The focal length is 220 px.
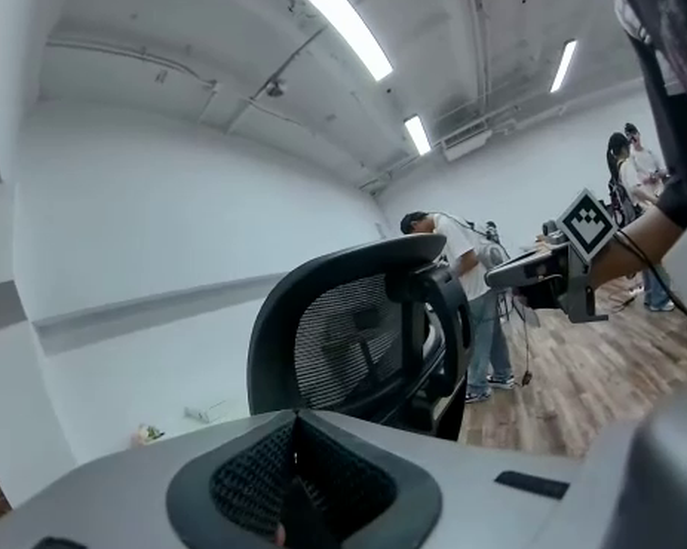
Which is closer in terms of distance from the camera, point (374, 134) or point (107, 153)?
point (107, 153)

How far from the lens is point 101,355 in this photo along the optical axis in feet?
2.257

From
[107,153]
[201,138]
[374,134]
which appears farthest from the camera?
[374,134]

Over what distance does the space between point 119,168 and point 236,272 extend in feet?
3.789

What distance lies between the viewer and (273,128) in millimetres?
2453

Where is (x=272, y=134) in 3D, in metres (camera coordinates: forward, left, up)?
(2.530, 0.826, 1.809)

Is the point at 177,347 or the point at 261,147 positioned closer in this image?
the point at 177,347

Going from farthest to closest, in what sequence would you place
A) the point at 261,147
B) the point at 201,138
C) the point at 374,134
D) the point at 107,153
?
1. the point at 374,134
2. the point at 261,147
3. the point at 201,138
4. the point at 107,153

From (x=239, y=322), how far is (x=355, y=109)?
124.47 inches

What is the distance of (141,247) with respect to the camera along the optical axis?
1.000m

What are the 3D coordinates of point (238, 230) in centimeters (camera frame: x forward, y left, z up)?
(170.2, 85.4, 37.9)

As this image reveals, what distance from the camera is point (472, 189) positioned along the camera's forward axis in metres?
4.440

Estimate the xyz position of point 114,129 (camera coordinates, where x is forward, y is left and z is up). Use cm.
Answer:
(101.4, 165.1, 119.8)

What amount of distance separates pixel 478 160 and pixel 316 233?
4057 millimetres

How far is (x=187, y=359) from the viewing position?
109.9cm

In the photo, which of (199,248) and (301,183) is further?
(301,183)

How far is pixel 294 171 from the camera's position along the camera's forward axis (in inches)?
113.53

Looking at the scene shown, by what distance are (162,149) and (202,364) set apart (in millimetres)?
1742

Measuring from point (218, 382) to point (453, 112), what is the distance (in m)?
5.212

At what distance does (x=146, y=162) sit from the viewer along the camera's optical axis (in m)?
1.182

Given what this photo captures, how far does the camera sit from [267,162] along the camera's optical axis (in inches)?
97.46

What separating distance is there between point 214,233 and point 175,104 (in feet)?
4.831

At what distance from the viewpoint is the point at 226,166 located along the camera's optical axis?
6.150ft
